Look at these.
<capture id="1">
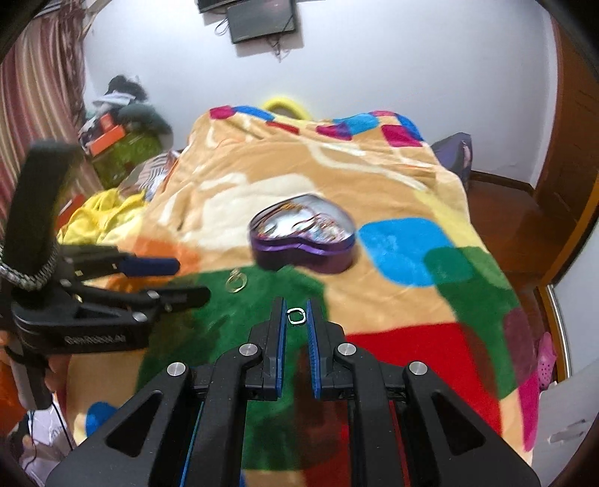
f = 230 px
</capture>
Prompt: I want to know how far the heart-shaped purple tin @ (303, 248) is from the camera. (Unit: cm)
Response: 19.7 cm.

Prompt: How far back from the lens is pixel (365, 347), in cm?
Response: 14.3 cm.

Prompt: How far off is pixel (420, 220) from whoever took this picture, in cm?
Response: 24.0 cm.

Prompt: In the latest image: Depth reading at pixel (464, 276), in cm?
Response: 17.8 cm.

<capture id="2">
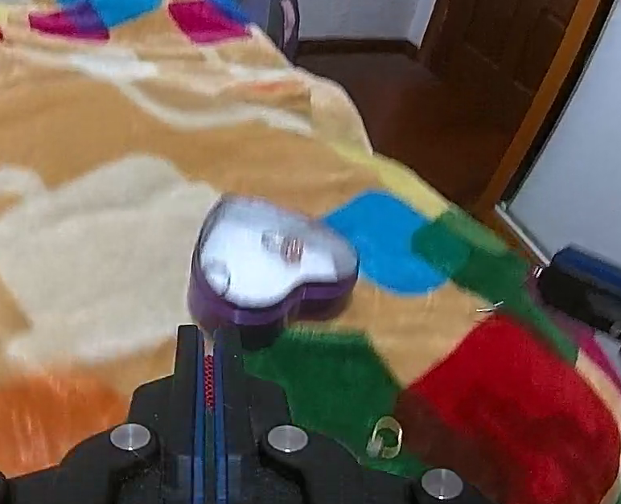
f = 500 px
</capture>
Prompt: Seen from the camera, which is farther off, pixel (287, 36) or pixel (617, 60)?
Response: Pixel (287, 36).

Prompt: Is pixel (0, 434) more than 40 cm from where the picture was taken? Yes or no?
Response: No.

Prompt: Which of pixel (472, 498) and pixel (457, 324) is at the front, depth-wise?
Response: Pixel (472, 498).

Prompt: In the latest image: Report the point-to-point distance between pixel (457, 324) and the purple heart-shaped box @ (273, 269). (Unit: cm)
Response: 12.5 cm.

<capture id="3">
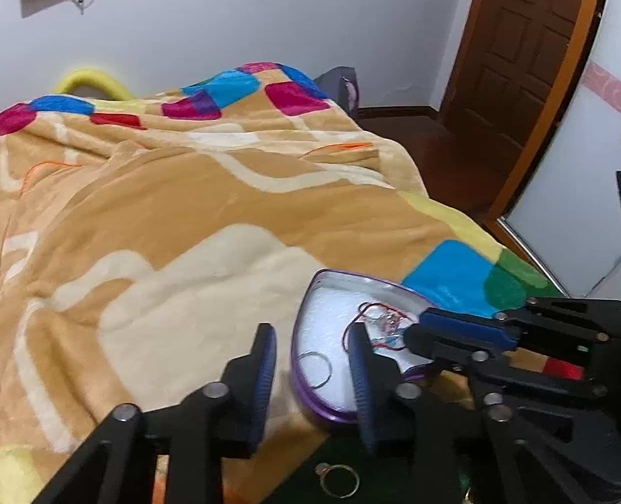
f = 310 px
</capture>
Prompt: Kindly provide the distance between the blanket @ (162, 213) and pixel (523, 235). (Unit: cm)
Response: 126.6 cm.

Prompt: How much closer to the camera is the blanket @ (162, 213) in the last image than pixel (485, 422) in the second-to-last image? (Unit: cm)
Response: 3.8 cm.

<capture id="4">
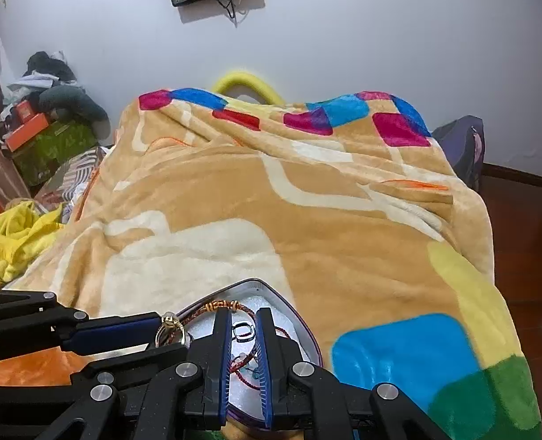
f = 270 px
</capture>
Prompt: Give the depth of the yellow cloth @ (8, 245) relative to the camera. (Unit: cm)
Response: 41.2 cm.

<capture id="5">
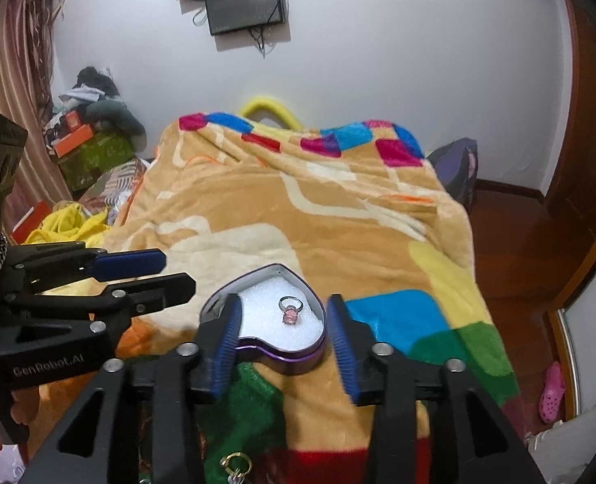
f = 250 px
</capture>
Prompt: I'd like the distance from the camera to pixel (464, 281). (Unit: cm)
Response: 24.5 cm.

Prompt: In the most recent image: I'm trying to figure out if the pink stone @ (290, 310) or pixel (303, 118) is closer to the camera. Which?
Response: The pink stone @ (290, 310).

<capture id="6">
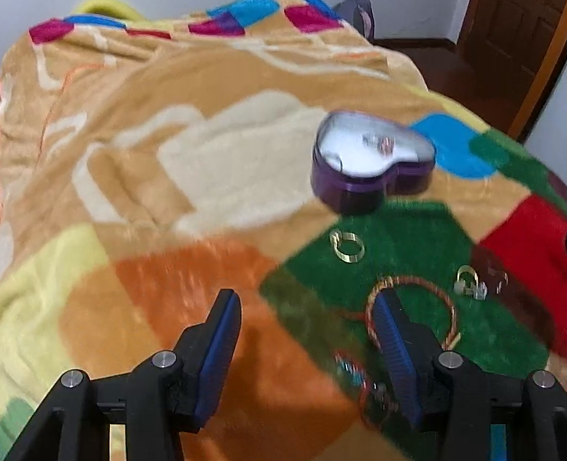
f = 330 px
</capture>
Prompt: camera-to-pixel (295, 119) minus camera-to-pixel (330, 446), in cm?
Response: 18.4 cm.

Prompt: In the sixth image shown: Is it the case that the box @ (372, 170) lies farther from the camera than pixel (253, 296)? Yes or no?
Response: Yes.

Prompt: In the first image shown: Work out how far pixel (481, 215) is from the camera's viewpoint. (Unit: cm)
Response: 102.2 cm.

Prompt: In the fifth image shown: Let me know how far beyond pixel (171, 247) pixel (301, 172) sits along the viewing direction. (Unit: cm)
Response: 23.6 cm.

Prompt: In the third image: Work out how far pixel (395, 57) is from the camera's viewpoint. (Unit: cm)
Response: 146.8 cm.

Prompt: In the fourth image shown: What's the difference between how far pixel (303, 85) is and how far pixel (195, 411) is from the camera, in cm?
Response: 114.1 cm.

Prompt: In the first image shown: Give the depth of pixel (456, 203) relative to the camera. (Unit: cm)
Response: 38.3 cm.

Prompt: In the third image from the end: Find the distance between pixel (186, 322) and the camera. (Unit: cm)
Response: 15.6 cm.

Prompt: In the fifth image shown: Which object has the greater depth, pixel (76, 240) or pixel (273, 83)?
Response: Pixel (273, 83).

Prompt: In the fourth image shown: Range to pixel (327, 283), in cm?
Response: 19.8 cm.

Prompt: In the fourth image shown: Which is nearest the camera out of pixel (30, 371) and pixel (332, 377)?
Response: Pixel (332, 377).

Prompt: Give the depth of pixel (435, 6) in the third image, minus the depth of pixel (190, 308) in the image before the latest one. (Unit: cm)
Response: 102.5 cm.

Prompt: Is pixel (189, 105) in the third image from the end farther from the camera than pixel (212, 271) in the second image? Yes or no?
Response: Yes.

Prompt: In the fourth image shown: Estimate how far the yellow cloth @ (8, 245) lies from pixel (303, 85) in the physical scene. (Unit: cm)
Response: 129.6 cm.

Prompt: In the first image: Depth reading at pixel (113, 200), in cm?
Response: 58.7 cm.

